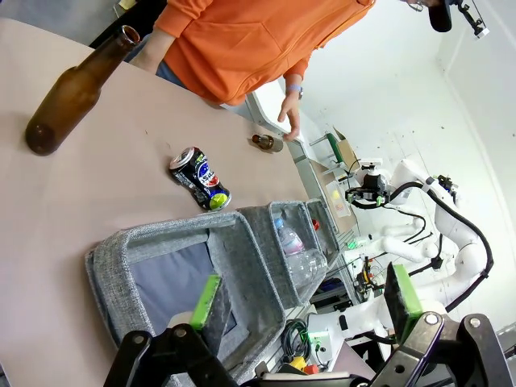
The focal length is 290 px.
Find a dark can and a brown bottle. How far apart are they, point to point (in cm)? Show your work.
Dark can: at (189, 168), depth ≈ 51.1 cm
Brown bottle: at (74, 94), depth ≈ 24.0 cm
Offset across the image ≈ 7.9 cm
Depth offset = 51.1 − 24.0 = 27.1 cm
Distance = √(offset across the image² + depth offset²) = √(7.9² + 27.1²) = 28.2 cm
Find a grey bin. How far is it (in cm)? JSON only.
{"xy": [235, 255], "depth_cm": 53.1}
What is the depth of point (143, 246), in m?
0.372
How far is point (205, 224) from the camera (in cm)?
42.8
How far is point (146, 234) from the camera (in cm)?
30.4
